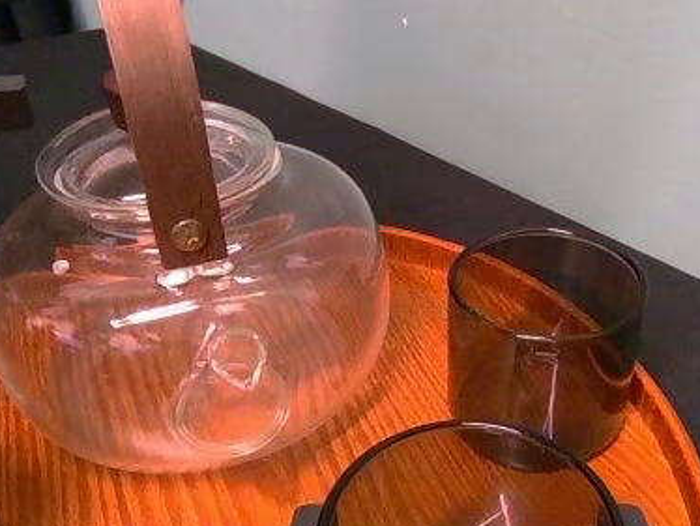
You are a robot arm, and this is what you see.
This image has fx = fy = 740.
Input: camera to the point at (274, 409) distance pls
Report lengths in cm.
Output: Roughly 24 centimetres.
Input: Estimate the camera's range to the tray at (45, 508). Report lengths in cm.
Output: I'd estimate 25 centimetres.
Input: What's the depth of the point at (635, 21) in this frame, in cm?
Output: I'd estimate 34 centimetres.
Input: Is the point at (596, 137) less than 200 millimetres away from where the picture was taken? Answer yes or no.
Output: No.
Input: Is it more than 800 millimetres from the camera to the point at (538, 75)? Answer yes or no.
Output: No.
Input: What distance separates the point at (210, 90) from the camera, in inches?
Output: 25 inches from the camera.
